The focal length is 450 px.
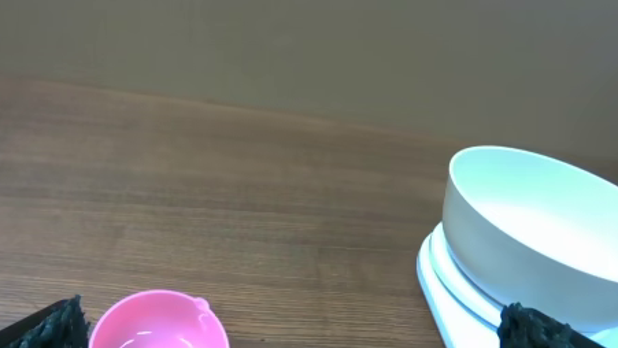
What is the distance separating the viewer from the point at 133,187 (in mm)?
413

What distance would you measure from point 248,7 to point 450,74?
28.5cm

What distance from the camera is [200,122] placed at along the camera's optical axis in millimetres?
550

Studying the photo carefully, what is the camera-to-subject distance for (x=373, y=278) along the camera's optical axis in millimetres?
367

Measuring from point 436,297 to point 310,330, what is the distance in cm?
9.9

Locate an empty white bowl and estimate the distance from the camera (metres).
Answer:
(563, 230), 0.382 metres

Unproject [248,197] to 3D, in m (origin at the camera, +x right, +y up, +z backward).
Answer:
(-0.059, -0.023, -0.433)

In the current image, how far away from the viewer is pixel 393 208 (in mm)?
465

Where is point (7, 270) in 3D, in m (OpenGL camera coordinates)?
(-0.208, -0.067, -0.302)

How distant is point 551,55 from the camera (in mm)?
606

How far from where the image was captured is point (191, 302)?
10.40 inches

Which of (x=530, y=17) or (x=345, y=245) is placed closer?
(x=345, y=245)

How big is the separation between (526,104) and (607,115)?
13.2 centimetres

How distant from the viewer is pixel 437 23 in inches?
22.57

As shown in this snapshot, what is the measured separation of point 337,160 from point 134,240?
0.258 m

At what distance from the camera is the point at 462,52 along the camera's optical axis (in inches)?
23.44

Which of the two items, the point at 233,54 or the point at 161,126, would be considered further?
the point at 233,54

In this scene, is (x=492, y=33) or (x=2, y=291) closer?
(x=2, y=291)
